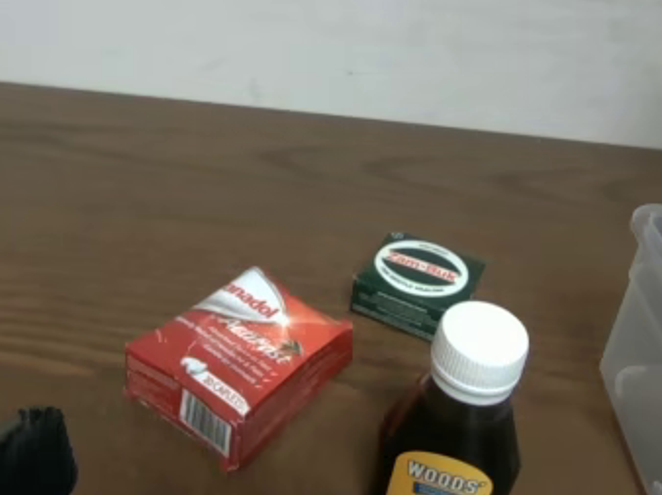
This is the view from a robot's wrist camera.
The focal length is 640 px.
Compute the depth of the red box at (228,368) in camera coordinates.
About 28.1 centimeters.
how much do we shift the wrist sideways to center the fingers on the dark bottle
3.1 centimeters to the right.
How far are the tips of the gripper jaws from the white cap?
About 11.6 centimeters.
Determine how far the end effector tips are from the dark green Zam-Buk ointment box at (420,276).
About 27.9 centimeters.
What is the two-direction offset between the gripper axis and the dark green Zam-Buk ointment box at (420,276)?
3.6 centimeters to the right, then 12.6 centimeters down.
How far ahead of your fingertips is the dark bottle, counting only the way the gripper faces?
About 8.9 centimeters.
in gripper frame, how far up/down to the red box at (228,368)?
11.4 centimeters down.
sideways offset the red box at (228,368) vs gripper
5.7 centimeters to the left.
